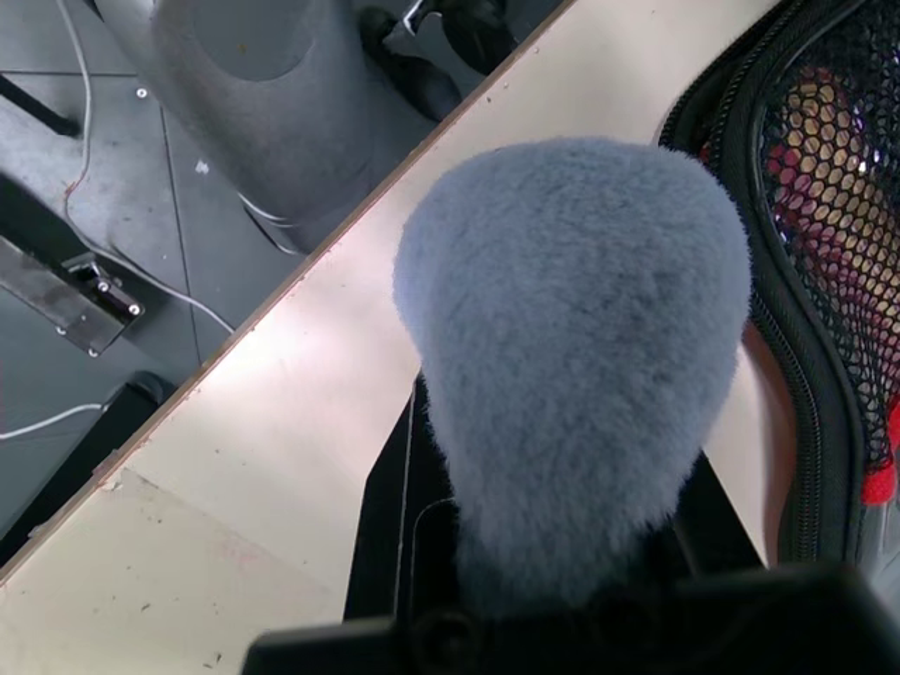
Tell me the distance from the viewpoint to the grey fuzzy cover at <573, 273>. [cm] 5.7 centimetres, roughly.
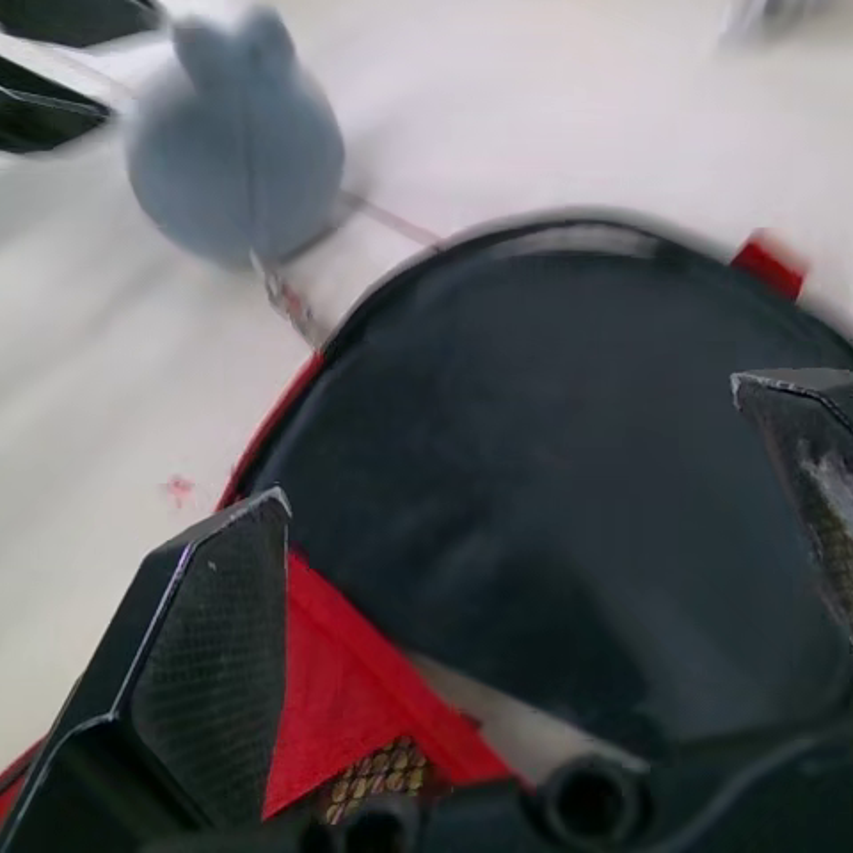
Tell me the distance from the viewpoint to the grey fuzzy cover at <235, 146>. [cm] 26.9 centimetres, roughly.
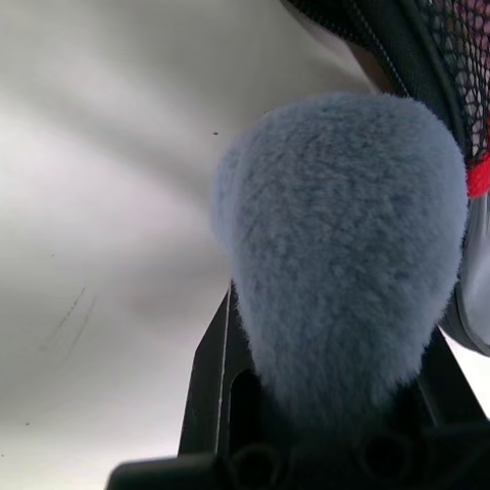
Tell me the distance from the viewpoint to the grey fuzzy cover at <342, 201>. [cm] 5.7 centimetres, roughly.
